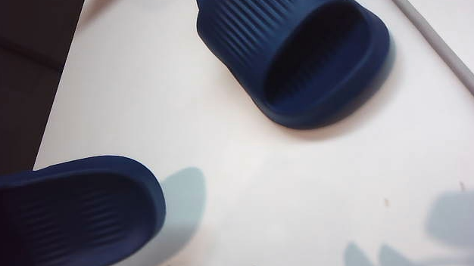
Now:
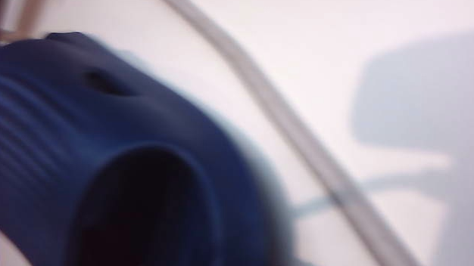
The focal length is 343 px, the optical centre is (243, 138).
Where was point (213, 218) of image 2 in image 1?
[370, 29]
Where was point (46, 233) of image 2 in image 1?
[282, 25]
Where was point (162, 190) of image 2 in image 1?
[336, 24]
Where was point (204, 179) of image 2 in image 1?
[367, 16]
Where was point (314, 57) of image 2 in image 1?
out of view
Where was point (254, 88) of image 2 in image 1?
out of view
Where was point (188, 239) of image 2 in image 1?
[351, 40]
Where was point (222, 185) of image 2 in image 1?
[373, 21]
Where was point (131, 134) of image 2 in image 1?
out of view
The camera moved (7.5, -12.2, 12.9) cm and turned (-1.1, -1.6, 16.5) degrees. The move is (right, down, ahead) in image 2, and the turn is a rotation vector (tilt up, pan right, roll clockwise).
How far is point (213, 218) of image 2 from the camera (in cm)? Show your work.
In image 1: (370, 29)
Lens distortion: small
Corrected for the turn = (370, 29) rotated by (1.1, 1.6, -16.5) degrees = (344, -13)
Shift in y = -13 - 218 = -231 px
Pixels from centre = -13 - 138 = -151 px
Depth = (focal length · move down - pixels from centre · move ahead) / shift = (343 · (-12.2) - (-151) · 12.9) / (-231) = (-4184.6 - (-1947.9)) / (-231) = -2236.7 / (-231) = 9.7 cm
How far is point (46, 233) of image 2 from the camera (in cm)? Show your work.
In image 1: (282, 25)
Lens distortion: small
Corrected for the turn = (282, 25) rotated by (1.1, 1.6, -16.5) degrees = (257, 10)
Shift in y = 10 - 233 = -223 px
Pixels from centre = 10 - 138 = -128 px
Depth = (focal length · move down - pixels from centre · move ahead) / shift = (343 · (-12.2) - (-128) · 12.9) / (-223) = (-4184.6 - (-1651.2)) / (-223) = -2533.4 / (-223) = 11.4 cm
